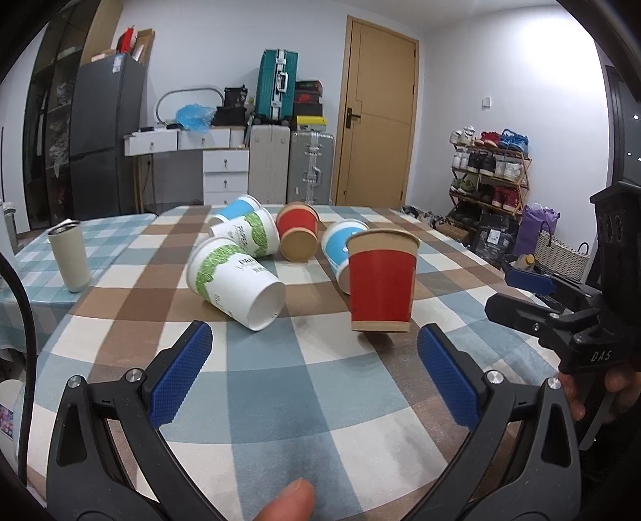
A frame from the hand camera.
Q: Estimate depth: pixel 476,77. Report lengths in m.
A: 1.682 metres
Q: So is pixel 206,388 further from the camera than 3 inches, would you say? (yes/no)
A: Yes
